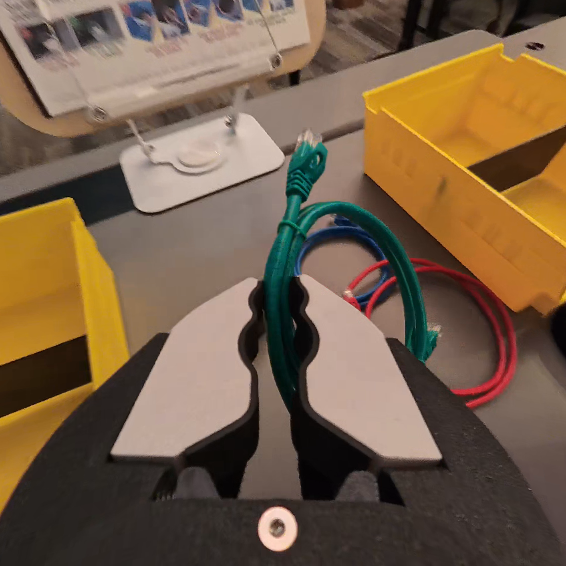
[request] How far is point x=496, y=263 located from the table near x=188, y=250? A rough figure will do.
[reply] 0.34m
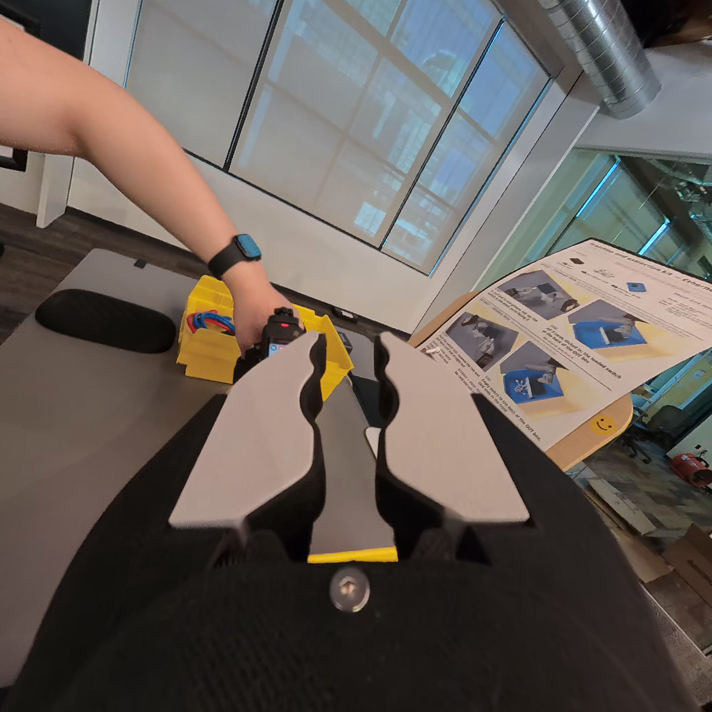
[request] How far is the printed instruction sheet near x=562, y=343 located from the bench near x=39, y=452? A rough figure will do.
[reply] 0.64m
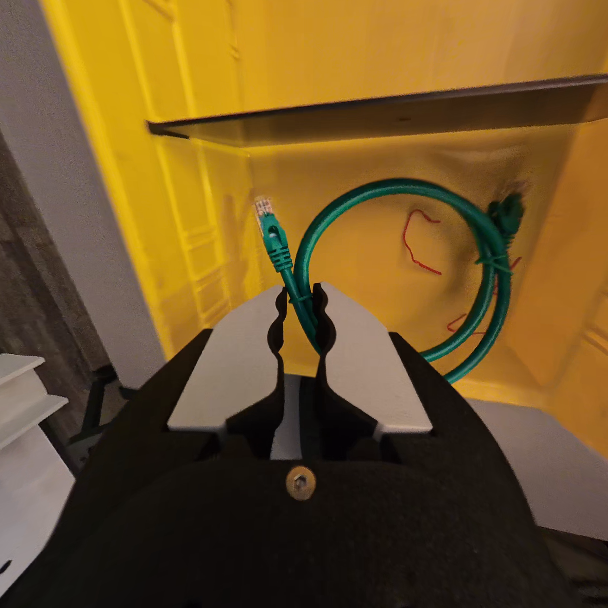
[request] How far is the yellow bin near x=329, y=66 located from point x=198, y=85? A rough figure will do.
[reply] 0.07m
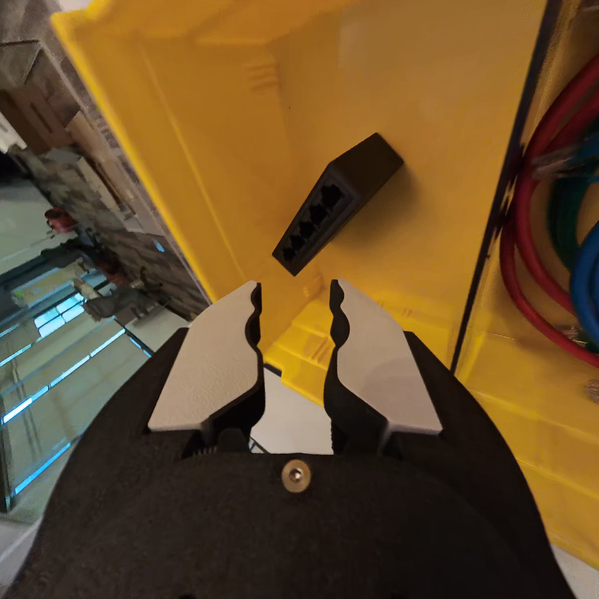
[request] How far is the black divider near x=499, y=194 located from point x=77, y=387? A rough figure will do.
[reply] 5.40m
